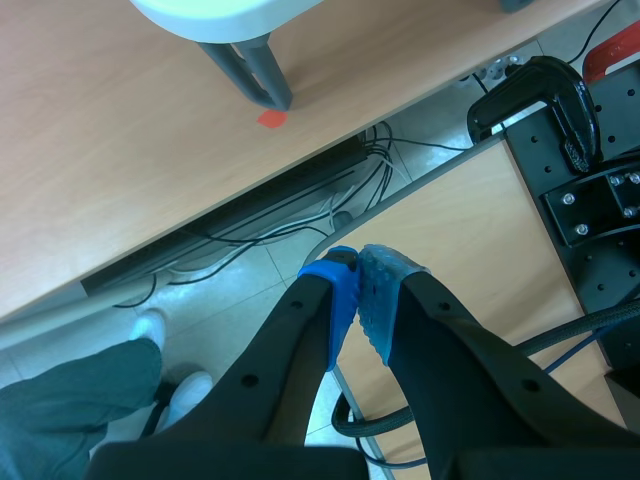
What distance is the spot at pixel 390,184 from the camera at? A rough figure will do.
1.05 m
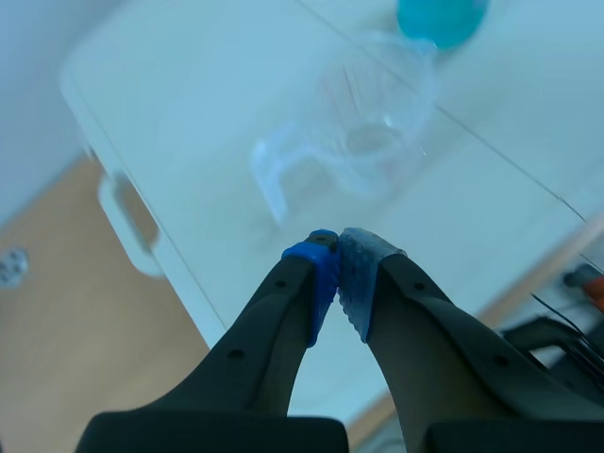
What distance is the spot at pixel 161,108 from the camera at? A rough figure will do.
0.39 m
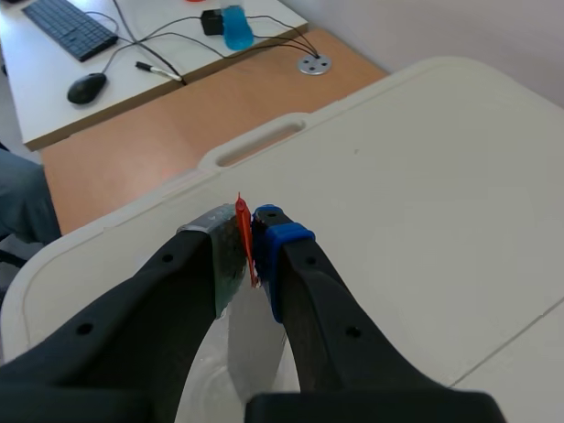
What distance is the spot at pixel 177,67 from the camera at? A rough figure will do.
0.80 m
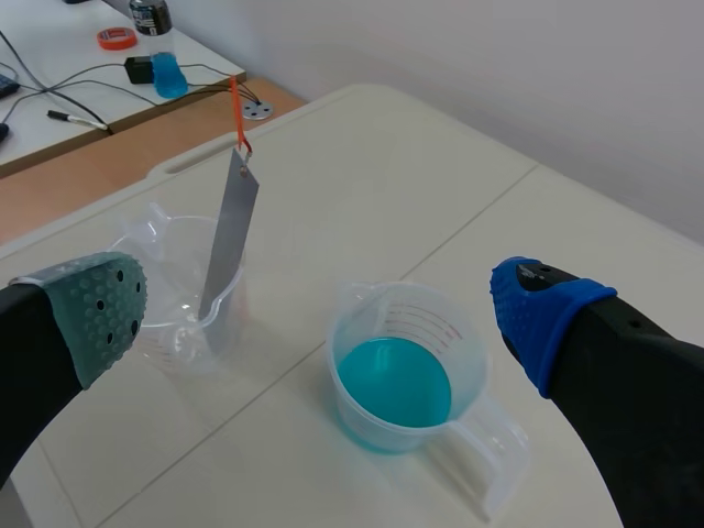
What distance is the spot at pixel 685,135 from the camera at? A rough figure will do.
0.49 m
